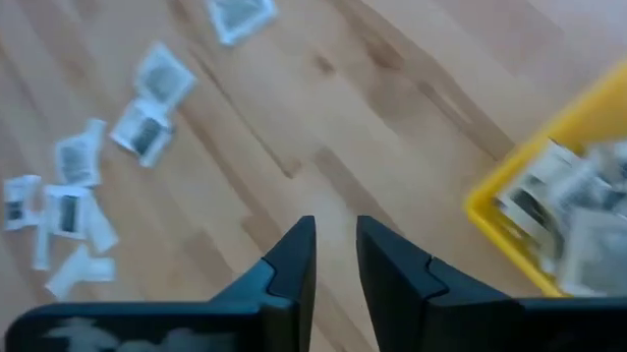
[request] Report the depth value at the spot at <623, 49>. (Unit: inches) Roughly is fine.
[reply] 9 in
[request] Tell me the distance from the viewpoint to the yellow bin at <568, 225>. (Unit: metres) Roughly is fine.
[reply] 0.19 m
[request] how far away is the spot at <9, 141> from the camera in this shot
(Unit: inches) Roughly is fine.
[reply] 14 in
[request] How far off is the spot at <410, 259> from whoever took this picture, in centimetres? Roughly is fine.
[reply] 8 cm
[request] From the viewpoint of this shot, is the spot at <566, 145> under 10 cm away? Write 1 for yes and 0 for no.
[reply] 0
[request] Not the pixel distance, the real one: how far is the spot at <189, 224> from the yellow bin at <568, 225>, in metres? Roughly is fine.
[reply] 0.28 m
